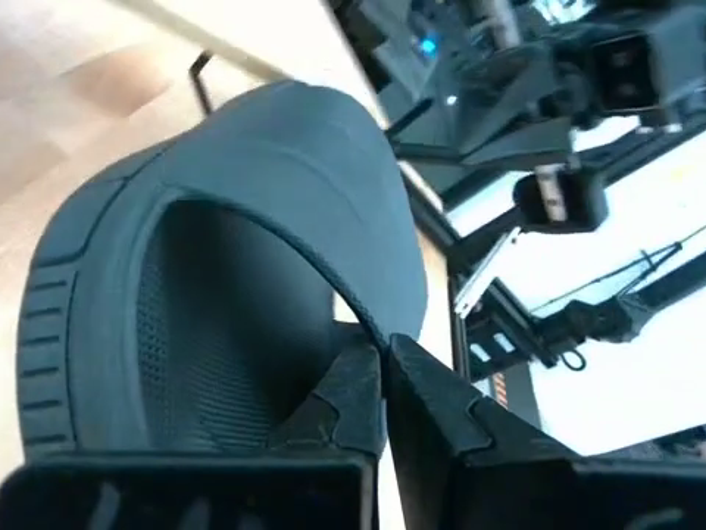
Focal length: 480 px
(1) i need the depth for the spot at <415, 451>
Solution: It's 7.1 centimetres away.
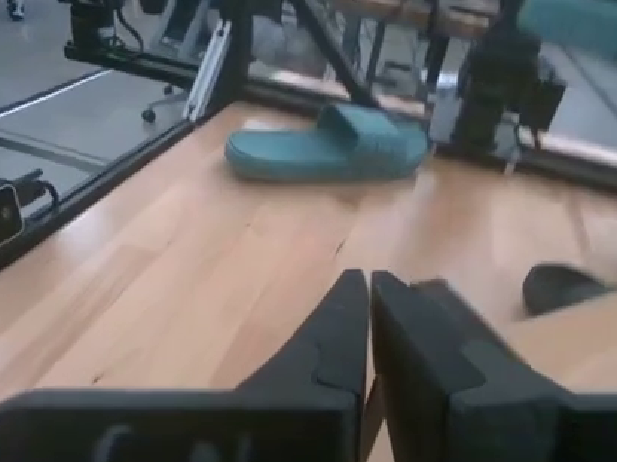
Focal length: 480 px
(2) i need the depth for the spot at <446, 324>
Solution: It's 7.7 centimetres away.
